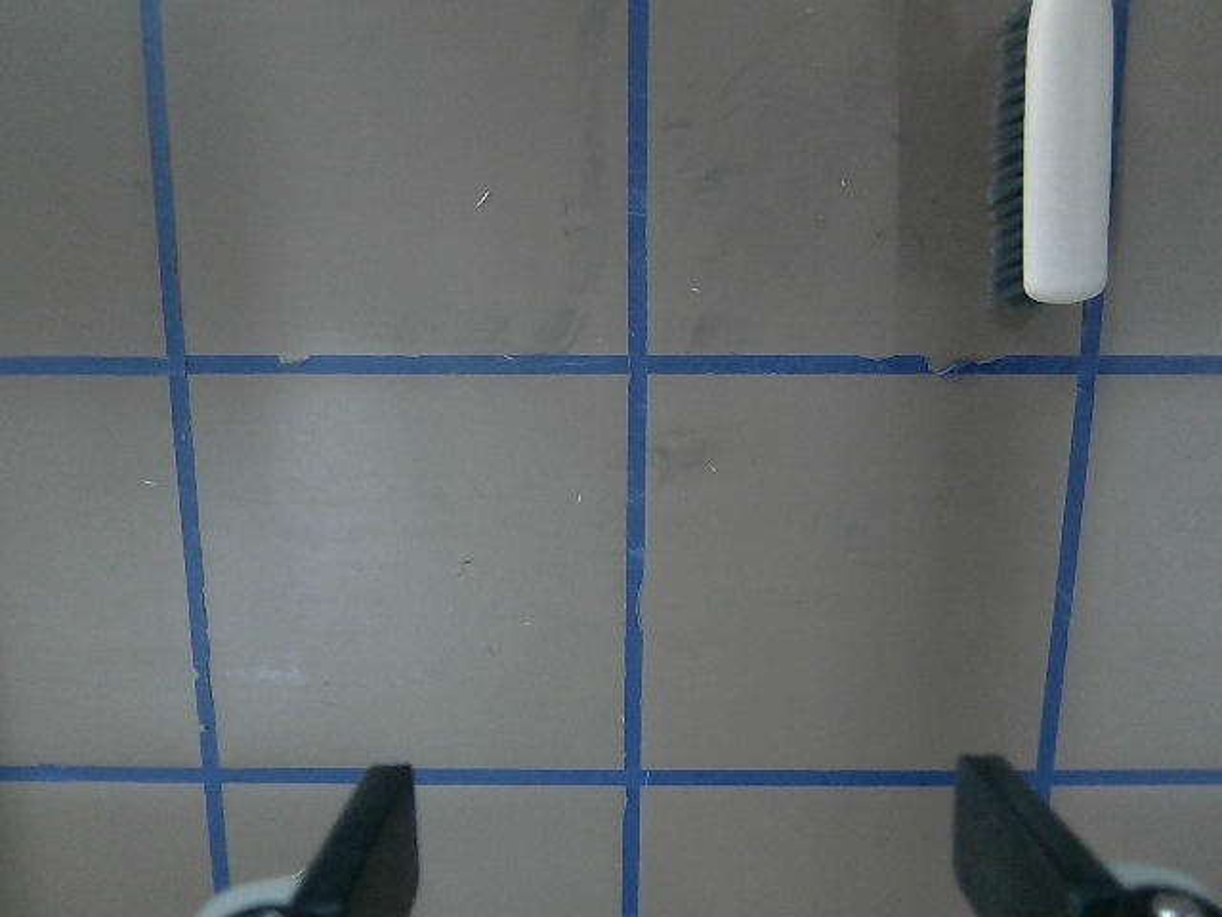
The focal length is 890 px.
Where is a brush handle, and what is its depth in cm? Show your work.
Pixel: (1066, 119)
Edges: (1024, 151), (1110, 151)
Apparent size = 1110 - 1024 = 86 px
Real size ~ 3.8 cm
Distance from the camera = focal length * real size / apparent size = 890 * 3.8 / 86 = 39.3 cm
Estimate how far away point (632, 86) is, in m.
0.44
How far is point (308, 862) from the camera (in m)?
0.53
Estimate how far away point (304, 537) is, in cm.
49.1
